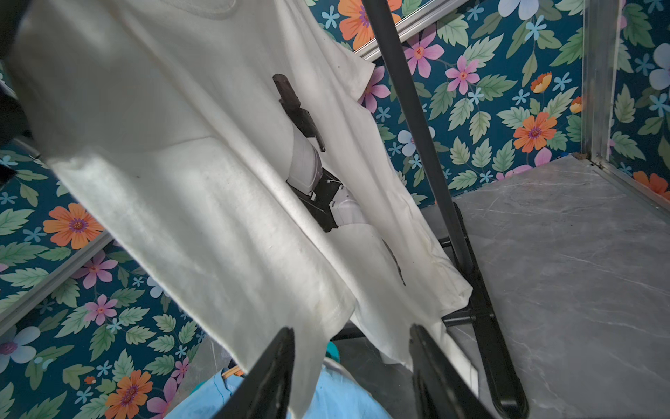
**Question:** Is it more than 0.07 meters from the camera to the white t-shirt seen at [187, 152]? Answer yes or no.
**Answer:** Yes.

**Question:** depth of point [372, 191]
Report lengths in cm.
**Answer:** 36.6

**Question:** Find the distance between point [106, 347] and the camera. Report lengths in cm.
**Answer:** 64.2

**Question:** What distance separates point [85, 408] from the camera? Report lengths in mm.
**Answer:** 589

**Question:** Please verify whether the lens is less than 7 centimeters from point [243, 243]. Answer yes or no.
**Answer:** No.

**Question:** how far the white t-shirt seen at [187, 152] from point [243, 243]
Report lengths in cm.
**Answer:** 6.3

